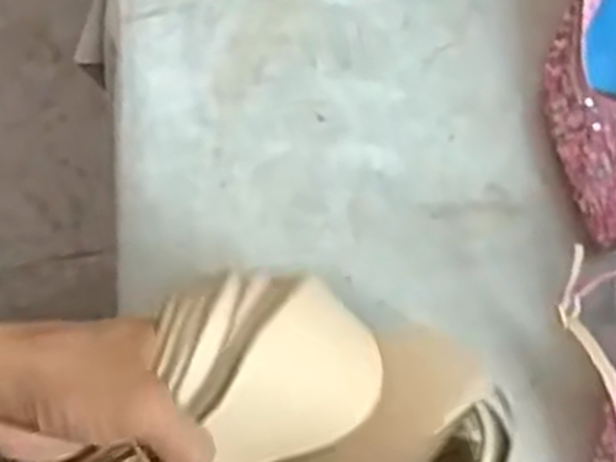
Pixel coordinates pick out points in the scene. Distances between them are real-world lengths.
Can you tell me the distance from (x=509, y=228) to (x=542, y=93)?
83 millimetres

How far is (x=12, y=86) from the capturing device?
1.381 meters

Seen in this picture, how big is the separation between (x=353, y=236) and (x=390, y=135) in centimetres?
6.4

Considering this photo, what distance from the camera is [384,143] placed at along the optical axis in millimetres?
618

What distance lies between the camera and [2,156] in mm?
1351

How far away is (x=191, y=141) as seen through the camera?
0.617 meters

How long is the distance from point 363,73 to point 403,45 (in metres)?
0.029

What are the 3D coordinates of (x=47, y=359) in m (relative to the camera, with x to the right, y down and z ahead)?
(-0.102, 0.051, 0.420)

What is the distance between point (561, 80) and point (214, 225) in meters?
0.212

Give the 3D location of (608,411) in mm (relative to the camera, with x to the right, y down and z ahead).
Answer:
(153, 92, 539)

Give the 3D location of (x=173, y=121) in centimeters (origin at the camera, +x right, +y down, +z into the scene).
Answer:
(-7.8, -6.3, 61.9)

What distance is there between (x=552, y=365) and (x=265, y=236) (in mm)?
174

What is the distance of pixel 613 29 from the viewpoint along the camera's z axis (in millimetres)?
601

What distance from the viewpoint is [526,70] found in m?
0.619

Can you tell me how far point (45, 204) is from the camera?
4.331 feet

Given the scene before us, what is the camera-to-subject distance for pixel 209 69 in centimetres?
63.1

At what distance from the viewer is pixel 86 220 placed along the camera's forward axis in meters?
1.314

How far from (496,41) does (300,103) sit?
0.121m
